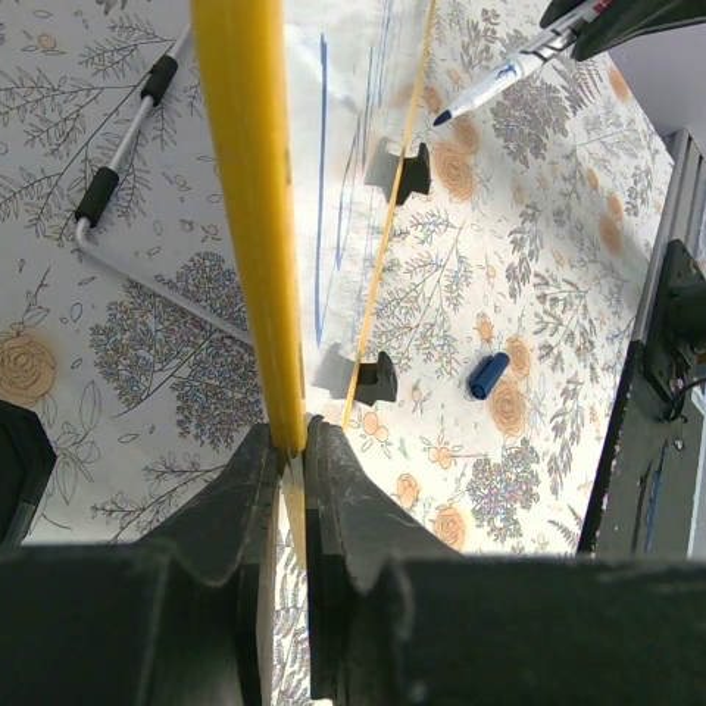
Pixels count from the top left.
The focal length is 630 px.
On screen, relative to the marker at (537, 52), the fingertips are lower.
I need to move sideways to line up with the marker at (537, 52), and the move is 8.3 centimeters to the right.
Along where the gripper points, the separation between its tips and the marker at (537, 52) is 14.4 centimeters.
